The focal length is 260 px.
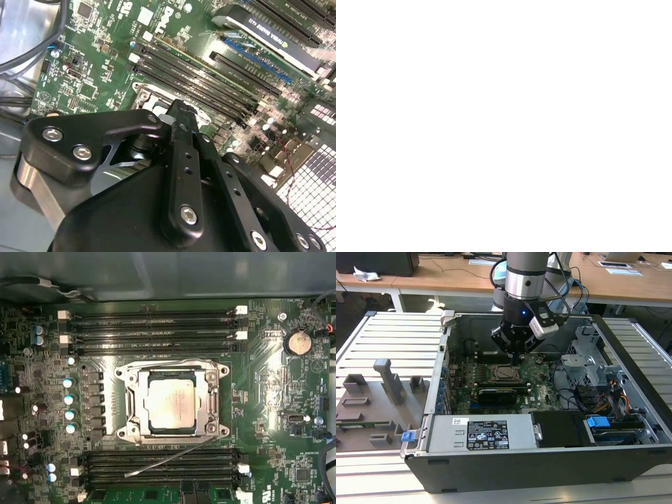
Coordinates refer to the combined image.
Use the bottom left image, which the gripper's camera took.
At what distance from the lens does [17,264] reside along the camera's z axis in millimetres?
164

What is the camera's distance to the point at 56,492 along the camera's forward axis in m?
0.245

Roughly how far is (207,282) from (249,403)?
11.1 cm

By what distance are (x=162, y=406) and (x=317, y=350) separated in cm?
14.7

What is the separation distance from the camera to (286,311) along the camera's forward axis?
0.751 feet

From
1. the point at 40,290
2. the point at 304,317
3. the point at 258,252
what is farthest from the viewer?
the point at 304,317

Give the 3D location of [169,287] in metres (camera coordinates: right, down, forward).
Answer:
(0.001, -0.069, 0.204)

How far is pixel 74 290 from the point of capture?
0.697ft

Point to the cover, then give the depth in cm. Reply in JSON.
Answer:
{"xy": [170, 404], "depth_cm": 22.9}

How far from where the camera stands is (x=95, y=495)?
0.746 ft

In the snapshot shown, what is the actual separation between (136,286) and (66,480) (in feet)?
0.611

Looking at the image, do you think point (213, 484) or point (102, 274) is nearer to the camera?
point (102, 274)

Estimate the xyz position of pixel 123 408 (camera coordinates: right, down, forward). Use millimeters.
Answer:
(-40, 28, 239)

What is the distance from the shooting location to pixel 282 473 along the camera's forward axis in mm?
236

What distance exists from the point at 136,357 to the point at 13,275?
10.6 centimetres

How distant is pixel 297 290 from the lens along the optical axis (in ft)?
0.712

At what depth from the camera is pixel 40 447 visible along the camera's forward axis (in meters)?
0.238

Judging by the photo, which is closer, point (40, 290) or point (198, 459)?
point (40, 290)
